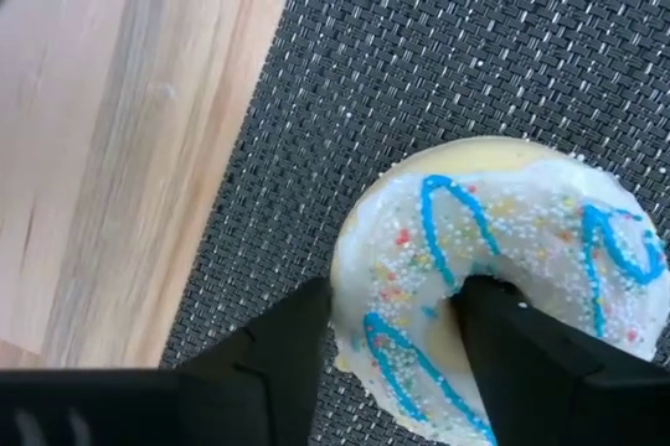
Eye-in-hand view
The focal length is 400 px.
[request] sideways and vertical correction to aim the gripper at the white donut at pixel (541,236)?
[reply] The move is 1 inch to the right and 1 inch up.
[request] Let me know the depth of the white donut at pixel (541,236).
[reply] Its depth is about 3 inches.
